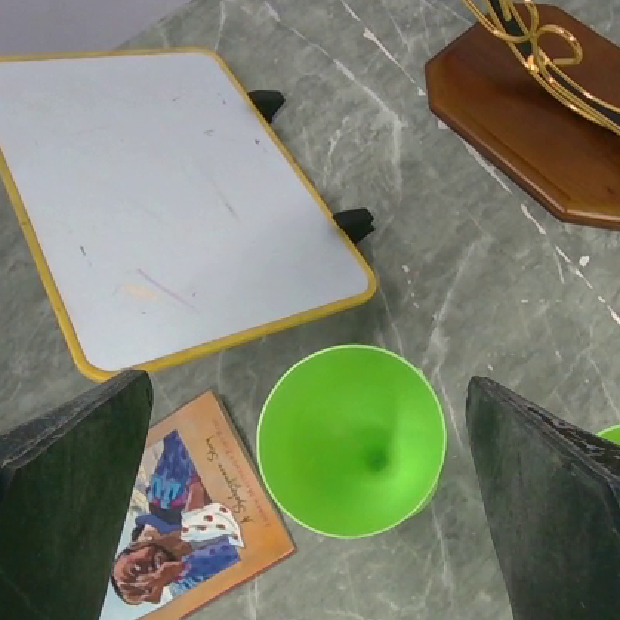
- Would moving right or moving left take the gripper away from the whiteboard at (184,241)?
= right
- what's the camera-frame offset from the whiteboard at (184,241) to the gold scroll curl at (545,68) (left/right, up/down, forward/back)? Use centimeters. A rough figure will do.
= right: 25; up: 12; forward: 1
